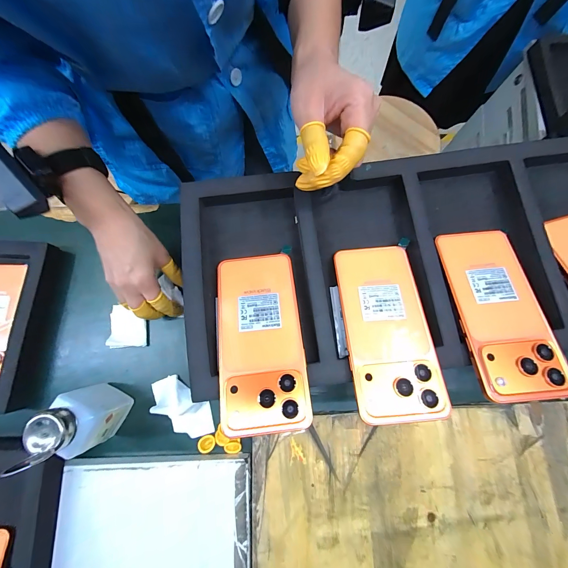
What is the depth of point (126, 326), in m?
0.37
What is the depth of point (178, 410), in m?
0.34
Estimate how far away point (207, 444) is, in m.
0.34
